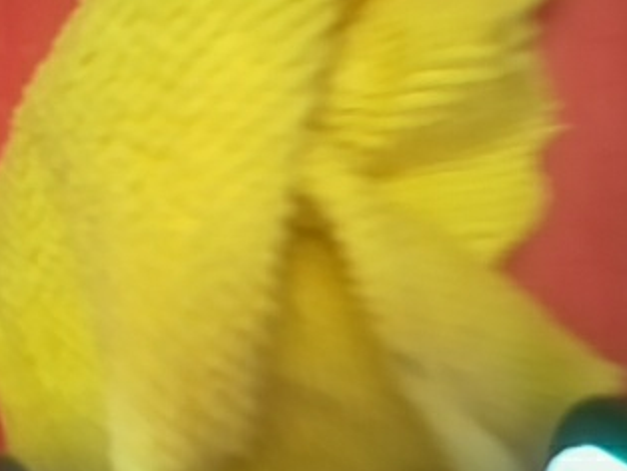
<question>what is distance of the spot at pixel 532,288 to the camera
Report lengths in inches. Reply in plain English.</question>
<answer>That's 3 inches.</answer>
<question>Please report the distance between the lens and the spot at pixel 338,216. Report lengths in inches. Reply in plain English.</question>
<answer>Close to 3 inches.</answer>
<question>Where along the depth axis is the spot at pixel 40,362, counting from the camera (inches)? Reply in plain English.</question>
<answer>About 3 inches.</answer>
